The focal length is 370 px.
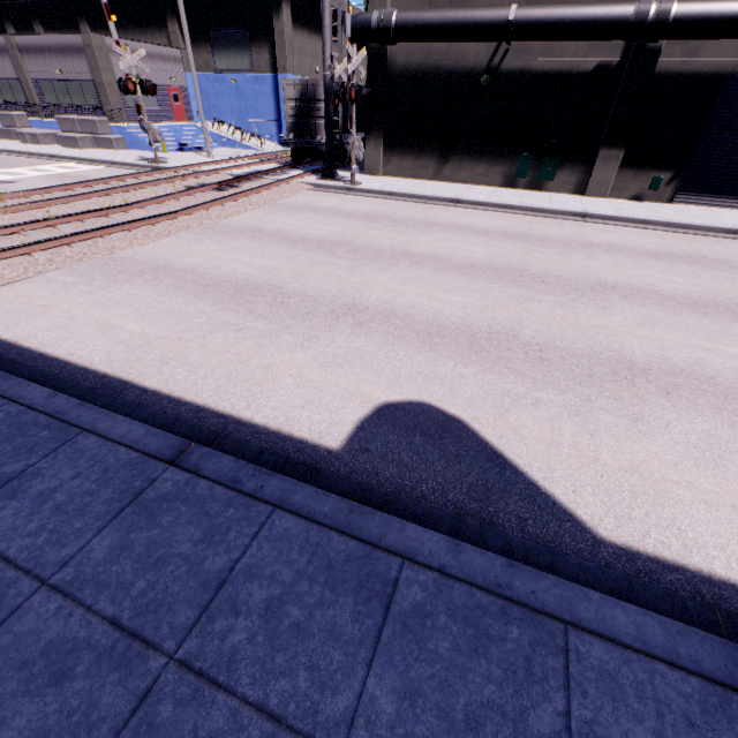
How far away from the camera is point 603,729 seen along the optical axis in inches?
89.4

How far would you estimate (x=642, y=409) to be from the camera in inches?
204

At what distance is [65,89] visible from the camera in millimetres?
27797

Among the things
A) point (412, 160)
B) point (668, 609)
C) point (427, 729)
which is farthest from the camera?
point (412, 160)

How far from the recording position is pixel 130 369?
5.54 metres

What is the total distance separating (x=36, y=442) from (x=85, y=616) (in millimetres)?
2260

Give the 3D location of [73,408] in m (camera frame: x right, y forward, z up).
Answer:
(-3.52, 4.39, -0.47)

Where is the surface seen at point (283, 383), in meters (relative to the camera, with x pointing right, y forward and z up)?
(-1.26, 5.39, -0.21)

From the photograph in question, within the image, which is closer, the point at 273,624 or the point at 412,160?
the point at 273,624

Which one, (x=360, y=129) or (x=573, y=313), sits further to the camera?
(x=360, y=129)

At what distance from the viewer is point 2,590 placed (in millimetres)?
2785

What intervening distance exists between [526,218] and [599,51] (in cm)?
743

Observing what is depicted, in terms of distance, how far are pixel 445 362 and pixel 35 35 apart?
39780 mm

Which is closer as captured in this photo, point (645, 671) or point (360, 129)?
point (645, 671)

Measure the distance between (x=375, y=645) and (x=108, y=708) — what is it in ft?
5.51

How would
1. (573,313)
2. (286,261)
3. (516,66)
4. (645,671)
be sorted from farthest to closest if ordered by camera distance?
(516,66) > (286,261) > (573,313) > (645,671)

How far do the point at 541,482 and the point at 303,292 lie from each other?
5.92 metres

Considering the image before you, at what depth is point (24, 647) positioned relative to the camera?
2.51 m

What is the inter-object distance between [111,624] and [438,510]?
2780mm

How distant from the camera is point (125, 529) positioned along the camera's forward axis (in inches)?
126

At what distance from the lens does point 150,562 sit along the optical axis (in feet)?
9.82

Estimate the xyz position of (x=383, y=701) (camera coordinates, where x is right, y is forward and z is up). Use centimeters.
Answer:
(9, 234, -211)

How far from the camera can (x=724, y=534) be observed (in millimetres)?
3660
